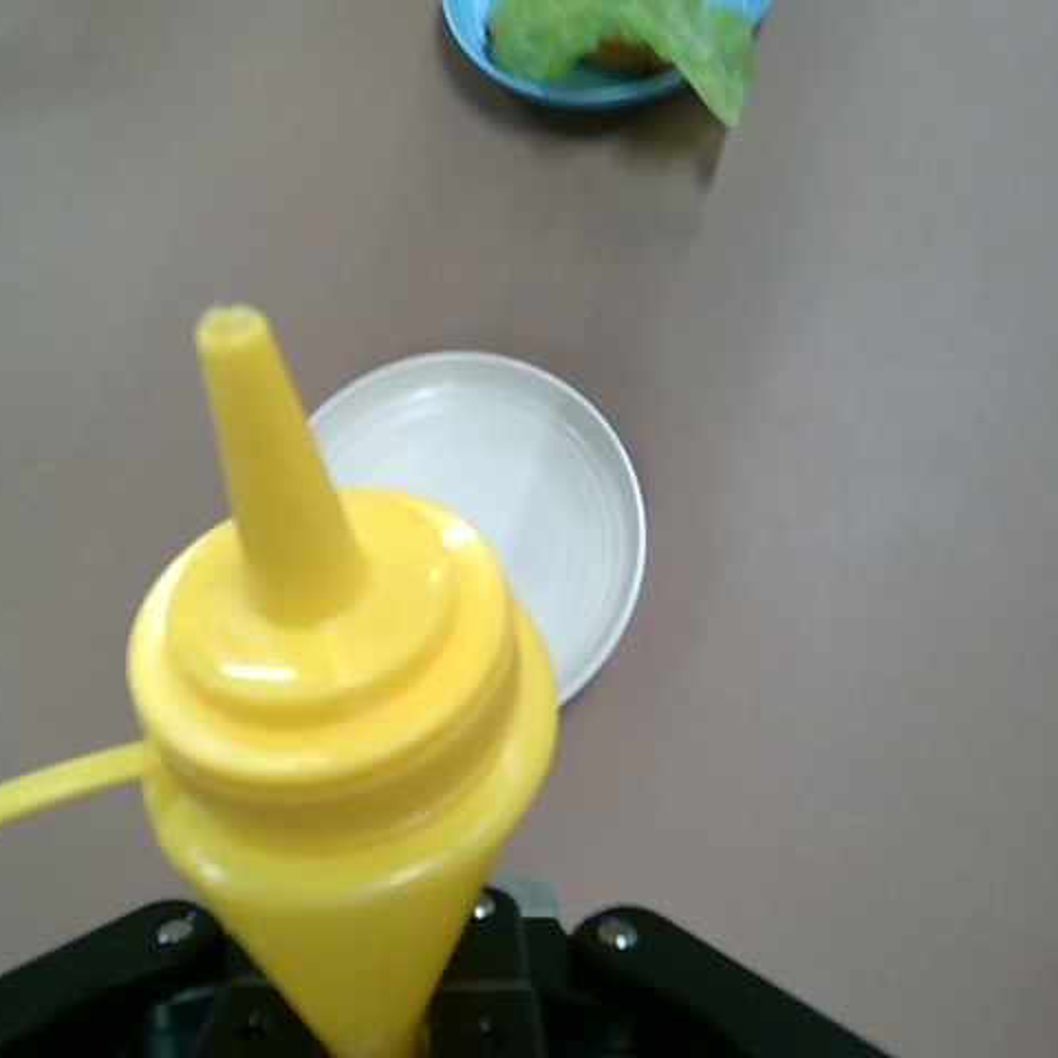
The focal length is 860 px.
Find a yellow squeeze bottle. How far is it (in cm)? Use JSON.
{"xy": [342, 684], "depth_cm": 8.0}
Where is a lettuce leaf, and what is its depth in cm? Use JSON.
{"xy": [538, 38], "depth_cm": 47.4}
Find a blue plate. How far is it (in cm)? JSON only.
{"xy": [589, 89], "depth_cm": 47.2}
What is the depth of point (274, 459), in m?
0.078
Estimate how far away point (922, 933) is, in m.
0.360
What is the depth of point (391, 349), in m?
0.477
